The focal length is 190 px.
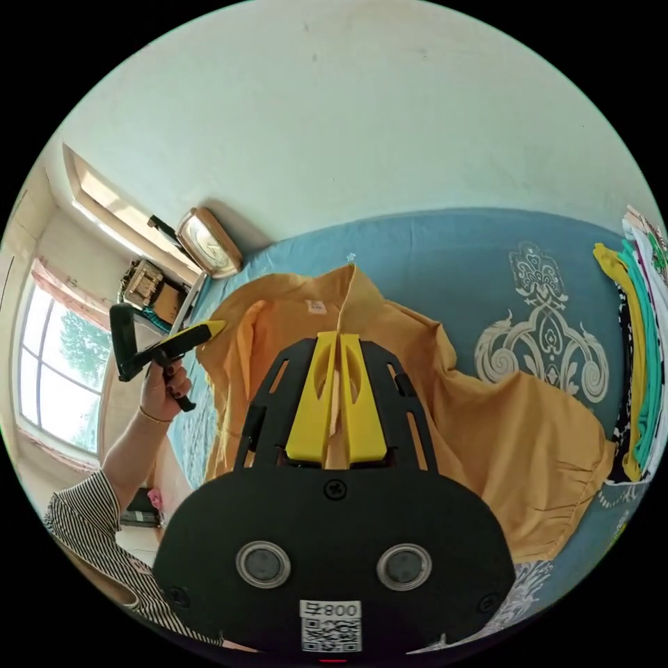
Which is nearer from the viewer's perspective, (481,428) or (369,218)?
(481,428)

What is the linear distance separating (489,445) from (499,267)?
0.333 meters

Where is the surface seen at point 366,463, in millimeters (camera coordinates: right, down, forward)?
(10, 44, 59)

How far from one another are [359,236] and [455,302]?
35.1 cm

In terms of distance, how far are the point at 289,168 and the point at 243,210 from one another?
34.2 centimetres

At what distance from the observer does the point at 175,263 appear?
1.796m

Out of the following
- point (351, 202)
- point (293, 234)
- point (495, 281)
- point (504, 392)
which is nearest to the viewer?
point (504, 392)

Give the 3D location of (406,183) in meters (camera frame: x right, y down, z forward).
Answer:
(0.193, -0.423, 0.412)

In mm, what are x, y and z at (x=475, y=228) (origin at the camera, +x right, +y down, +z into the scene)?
(336, -263, 351)

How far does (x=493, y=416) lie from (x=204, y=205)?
4.116ft

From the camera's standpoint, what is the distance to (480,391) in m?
0.232

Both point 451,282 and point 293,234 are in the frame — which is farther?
point 293,234

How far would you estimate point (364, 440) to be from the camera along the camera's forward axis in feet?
0.207

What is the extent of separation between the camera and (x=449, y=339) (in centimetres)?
31.4

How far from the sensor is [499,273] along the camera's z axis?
0.295 meters

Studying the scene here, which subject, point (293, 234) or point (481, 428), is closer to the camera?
point (481, 428)

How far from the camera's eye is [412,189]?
423mm

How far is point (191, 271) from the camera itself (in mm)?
1991

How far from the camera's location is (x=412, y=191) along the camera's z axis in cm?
42.7

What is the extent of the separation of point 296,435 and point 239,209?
38.21 inches

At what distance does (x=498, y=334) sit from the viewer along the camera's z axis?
26.7cm

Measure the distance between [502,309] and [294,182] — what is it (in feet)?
2.266

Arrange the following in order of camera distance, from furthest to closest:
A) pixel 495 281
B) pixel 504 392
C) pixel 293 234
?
pixel 293 234
pixel 495 281
pixel 504 392
